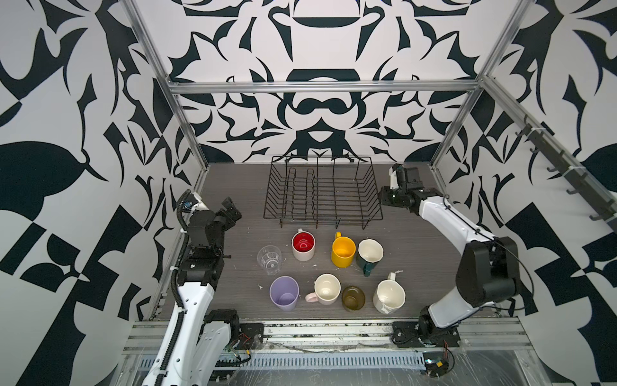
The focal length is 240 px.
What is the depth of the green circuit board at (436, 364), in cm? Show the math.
Edges: (424, 364), (449, 364)
Physical span ≈ 7.1 cm
Apparent span = 449 − 424 = 25 px
Depth = focal length × physical span ÷ apparent span = 240 × 7.1 ÷ 25 = 68.2 cm
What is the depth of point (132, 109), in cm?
78.9
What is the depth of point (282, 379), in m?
0.686
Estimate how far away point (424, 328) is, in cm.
66.8
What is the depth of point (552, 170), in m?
0.632
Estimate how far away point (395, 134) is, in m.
1.152
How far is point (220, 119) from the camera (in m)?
1.087
